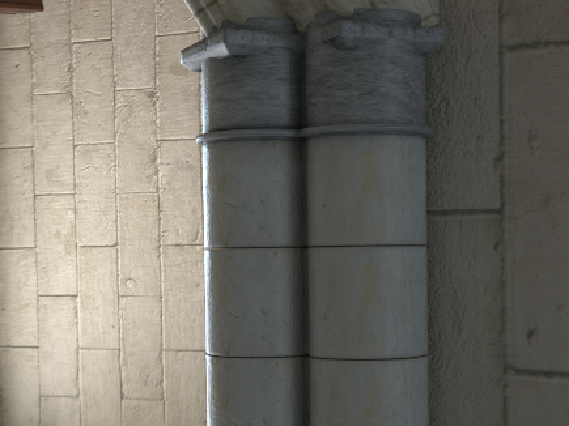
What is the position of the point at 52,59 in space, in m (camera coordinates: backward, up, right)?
(-7.82, 1.02, -1.54)

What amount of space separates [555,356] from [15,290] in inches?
237

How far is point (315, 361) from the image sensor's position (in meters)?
2.40

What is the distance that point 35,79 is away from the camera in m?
7.86

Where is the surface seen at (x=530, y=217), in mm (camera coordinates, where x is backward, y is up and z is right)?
(-2392, -10, 506)

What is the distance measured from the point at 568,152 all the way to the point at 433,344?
0.51 metres

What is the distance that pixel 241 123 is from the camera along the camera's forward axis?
244 centimetres

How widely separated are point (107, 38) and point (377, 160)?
558cm

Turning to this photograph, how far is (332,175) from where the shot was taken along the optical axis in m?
2.38

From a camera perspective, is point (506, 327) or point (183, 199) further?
point (183, 199)

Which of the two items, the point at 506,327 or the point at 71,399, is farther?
the point at 71,399

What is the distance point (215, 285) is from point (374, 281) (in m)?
0.36

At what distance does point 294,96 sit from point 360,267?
0.39m

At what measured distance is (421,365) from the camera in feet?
7.87

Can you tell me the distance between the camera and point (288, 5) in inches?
96.7

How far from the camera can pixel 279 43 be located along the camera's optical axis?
2.44 m

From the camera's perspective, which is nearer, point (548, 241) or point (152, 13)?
point (548, 241)

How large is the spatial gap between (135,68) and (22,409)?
7.96 feet

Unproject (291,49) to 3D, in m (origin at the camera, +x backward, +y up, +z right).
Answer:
(-2.46, 0.34, 0.01)

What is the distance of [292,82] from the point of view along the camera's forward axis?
246cm

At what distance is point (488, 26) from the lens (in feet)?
8.08
